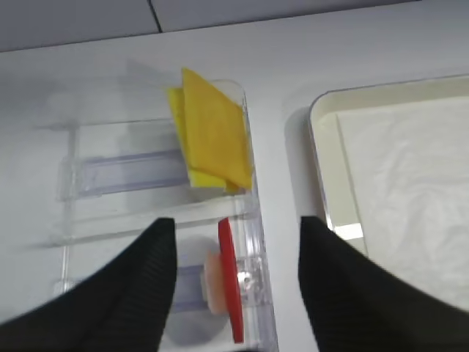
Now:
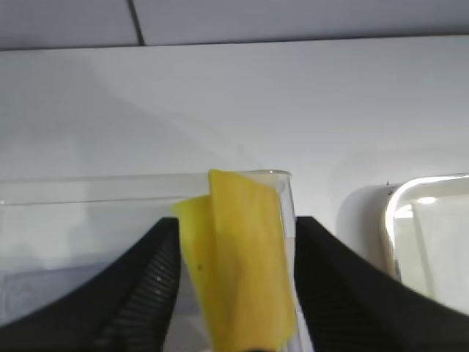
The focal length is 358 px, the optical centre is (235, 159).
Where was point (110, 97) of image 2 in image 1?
[144, 64]
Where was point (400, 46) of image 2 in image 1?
[335, 17]
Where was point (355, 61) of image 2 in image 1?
[302, 29]
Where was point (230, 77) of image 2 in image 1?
[218, 46]
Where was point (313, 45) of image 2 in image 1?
[273, 22]
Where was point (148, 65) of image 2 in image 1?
[167, 43]
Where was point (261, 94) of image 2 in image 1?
[239, 54]
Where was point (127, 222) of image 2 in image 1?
[154, 133]
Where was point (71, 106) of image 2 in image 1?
[122, 70]
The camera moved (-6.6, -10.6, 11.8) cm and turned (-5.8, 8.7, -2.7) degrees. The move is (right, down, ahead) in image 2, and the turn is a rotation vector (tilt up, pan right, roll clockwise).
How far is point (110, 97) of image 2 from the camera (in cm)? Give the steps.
In image 1: (144, 64)
Lens distortion: small
Corrected for the turn = (144, 64) rotated by (5.8, -8.7, 2.7) degrees = (85, 12)
Shift in y = 12 - 97 = -85 px
Pixels from centre = 12 - 159 = -147 px
Depth = (focal length · move down - pixels from centre · move ahead) / shift = (358 · (-10.6) - (-147) · 11.8) / (-85) = (-3794.8 - (-1734.6)) / (-85) = -2060.2 / (-85) = 24.2 cm
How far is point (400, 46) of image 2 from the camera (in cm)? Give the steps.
In image 1: (335, 17)
Lens distortion: small
Corrected for the turn = (335, 17) rotated by (5.8, -8.7, 2.7) degrees = (289, -18)
Shift in x = 289 - 400 = -111 px
Pixels from centre = 289 - 235 = 54 px
Depth = (focal length · move right - pixels from centre · move ahead) / shift = (358 · (-6.6) - 54 · 11.8) / (-111) = (-2362.8 - 637.2) / (-111) = -3000 / (-111) = 27.0 cm
